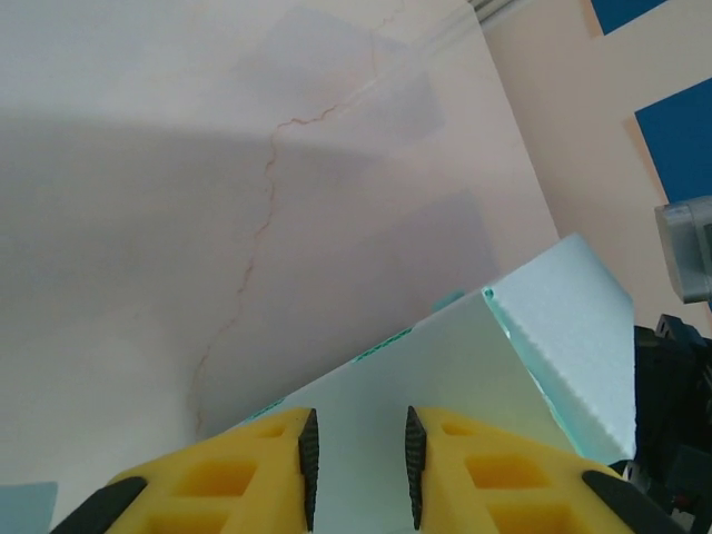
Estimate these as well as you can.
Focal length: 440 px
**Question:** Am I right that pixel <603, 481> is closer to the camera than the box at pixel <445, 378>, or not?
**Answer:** Yes

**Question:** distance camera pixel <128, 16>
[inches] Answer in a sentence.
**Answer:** From where the picture was taken, pixel <128, 16> is about 6.9 inches away.

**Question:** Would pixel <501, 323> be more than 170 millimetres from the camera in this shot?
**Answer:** No

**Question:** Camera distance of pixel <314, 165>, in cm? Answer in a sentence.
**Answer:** Looking through the camera, pixel <314, 165> is about 23.6 centimetres away.

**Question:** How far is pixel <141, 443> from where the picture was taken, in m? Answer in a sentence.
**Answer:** Seen from the camera, pixel <141, 443> lies at a depth of 0.133 metres.

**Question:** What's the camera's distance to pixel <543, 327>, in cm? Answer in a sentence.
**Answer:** The z-distance from the camera to pixel <543, 327> is 10.3 centimetres.

